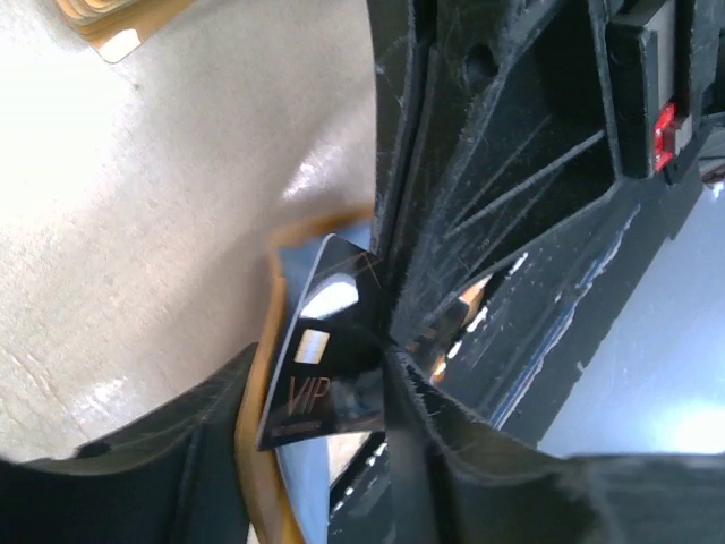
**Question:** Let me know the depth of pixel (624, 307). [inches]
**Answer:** around 14.4 inches

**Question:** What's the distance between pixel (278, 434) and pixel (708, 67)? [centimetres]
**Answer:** around 13.5 centimetres

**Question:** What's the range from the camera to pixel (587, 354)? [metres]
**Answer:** around 0.344 metres

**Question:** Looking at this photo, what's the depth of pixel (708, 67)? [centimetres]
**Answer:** around 11.7 centimetres

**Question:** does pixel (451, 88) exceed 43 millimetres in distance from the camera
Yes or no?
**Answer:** yes

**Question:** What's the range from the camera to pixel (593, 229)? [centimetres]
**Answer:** around 33.2 centimetres

